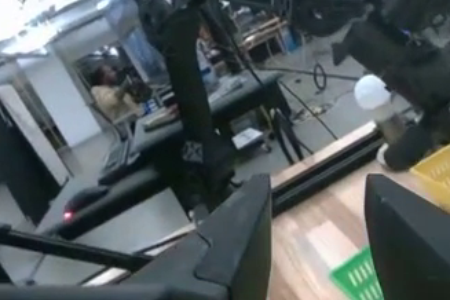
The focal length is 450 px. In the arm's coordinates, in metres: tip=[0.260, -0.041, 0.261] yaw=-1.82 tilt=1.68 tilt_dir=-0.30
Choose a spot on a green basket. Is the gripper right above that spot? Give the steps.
Green basket: at (354, 277)
Where the gripper would land: below the picture
Offset right in the picture ≈ -0.023 m
Offset up in the picture ≈ 0.307 m
Picture right, in the arm's axes = (cos(yaw), sin(yaw)) = (cos(-1.82), sin(-1.82)) = (-0.247, -0.969)
Picture up, in the arm's axes = (-sin(yaw), cos(yaw)) = (0.969, -0.247)
Move = offset right × picture right + offset up × picture up = -0.023 × (-0.247, -0.969) + 0.307 × (0.969, -0.247) = (0.303, -0.054) m
Goal = tip + move = (0.260, -0.041) + (0.303, -0.054) = (0.563, -0.095) m
Distance to move = √(0.303² + (-0.054)²) = 0.308 m
Lined up (within 0.02 m)? 0.308 ≥ 0.02, so no
